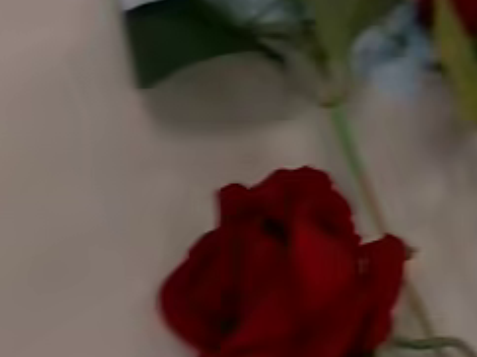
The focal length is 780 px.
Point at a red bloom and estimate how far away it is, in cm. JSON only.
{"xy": [284, 292], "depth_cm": 25.7}
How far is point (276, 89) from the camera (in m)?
0.365
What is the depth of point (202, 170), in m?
0.339
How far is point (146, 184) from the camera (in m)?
0.330
